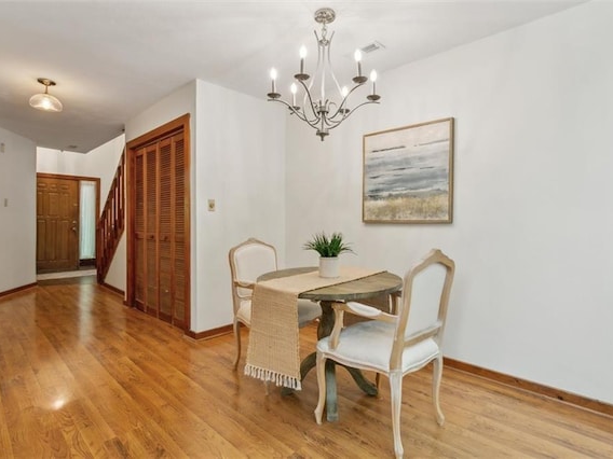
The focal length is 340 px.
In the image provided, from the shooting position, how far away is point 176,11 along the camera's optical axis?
7.04ft

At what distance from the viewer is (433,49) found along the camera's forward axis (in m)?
2.67

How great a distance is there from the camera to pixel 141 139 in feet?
13.4

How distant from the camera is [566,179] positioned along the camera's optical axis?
7.19 ft

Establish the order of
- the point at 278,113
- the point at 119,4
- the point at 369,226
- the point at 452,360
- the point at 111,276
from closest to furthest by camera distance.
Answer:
the point at 119,4 < the point at 452,360 < the point at 369,226 < the point at 278,113 < the point at 111,276

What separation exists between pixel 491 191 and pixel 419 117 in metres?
0.84

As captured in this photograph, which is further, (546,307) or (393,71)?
(393,71)

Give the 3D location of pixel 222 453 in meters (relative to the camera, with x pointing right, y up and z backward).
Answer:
(-0.41, -1.09, -1.65)

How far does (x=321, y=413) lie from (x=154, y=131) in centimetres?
338

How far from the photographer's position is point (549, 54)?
2.25 metres

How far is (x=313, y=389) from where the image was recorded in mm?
2293

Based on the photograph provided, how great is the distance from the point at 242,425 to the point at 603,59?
299 cm

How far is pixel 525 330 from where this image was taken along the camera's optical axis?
7.71ft

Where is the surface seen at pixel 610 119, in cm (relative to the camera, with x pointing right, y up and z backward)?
(179, 65, -205)

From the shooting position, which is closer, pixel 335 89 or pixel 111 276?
pixel 335 89

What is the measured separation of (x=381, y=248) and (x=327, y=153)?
3.79 feet

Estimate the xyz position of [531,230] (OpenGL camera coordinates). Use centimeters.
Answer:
(151, 0, -232)

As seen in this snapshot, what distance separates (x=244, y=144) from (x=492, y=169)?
235 cm

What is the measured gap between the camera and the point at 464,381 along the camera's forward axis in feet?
8.07

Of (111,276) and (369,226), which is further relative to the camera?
(111,276)

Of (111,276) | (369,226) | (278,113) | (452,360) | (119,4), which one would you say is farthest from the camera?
(111,276)

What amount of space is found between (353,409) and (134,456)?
3.92ft

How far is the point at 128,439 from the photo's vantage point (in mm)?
1730
